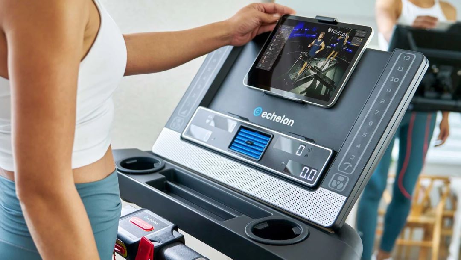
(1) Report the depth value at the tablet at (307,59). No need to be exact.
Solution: 135 cm
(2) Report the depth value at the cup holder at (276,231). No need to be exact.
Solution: 123 cm
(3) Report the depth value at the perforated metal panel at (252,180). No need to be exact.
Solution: 131 cm
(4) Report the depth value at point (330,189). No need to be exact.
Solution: 123 cm
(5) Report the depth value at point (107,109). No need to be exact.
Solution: 112 cm
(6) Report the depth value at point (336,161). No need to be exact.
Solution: 125 cm
